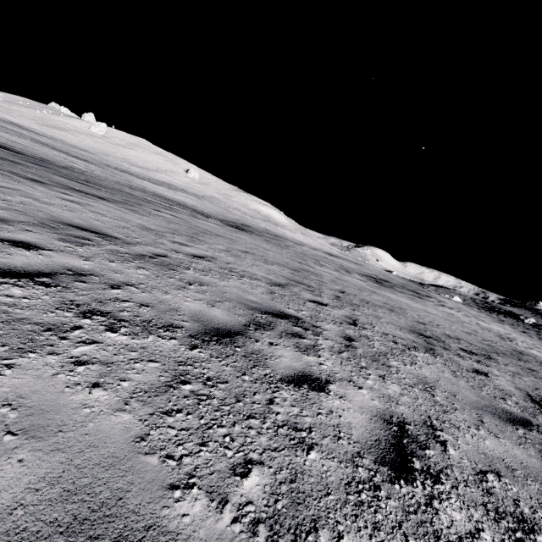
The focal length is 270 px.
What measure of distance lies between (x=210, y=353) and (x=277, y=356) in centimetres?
88

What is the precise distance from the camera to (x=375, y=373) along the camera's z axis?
13.0 ft

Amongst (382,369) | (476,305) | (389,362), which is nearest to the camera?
(382,369)

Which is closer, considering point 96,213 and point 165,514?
point 165,514

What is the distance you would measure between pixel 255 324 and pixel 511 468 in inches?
129

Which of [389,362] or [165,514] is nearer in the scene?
[165,514]

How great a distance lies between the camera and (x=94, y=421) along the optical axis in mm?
1616

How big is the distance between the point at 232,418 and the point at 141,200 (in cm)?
1561

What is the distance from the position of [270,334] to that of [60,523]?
2.87 m

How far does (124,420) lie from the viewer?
1.70m

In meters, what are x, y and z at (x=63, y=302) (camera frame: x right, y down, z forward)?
(-2.05, 0.31, 2.68)

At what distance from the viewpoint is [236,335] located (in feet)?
11.2

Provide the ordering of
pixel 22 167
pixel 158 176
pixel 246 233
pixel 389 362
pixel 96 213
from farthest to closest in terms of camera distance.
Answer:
pixel 158 176 > pixel 246 233 > pixel 22 167 > pixel 96 213 > pixel 389 362

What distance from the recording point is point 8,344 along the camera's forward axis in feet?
6.32

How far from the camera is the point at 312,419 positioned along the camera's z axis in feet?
7.88

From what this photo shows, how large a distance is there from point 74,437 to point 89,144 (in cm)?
7079

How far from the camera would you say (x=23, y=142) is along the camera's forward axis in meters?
22.7

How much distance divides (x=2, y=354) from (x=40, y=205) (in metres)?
5.53

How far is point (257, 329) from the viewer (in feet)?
12.8

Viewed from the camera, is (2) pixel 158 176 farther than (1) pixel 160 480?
Yes

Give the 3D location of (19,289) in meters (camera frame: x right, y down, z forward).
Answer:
(-2.43, 0.18, 2.62)

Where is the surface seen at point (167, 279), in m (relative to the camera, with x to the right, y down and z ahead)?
(-1.71, 0.13, 4.46)

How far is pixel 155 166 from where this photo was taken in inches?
2549
